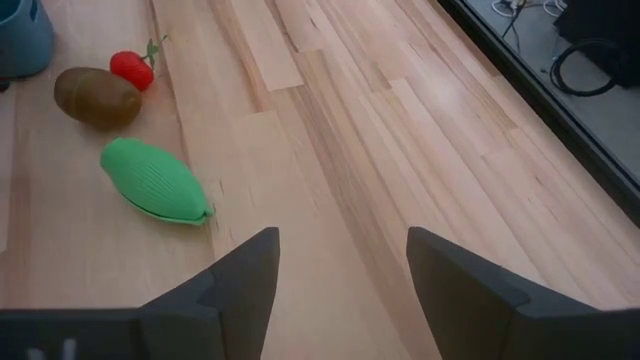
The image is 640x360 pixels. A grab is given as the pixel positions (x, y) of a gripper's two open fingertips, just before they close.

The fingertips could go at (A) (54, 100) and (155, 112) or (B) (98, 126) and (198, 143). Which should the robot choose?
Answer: A

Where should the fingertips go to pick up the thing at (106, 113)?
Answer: [[57, 116], [151, 100]]

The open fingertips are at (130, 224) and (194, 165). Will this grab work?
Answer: Yes

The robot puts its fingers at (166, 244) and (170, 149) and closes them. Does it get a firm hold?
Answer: Yes

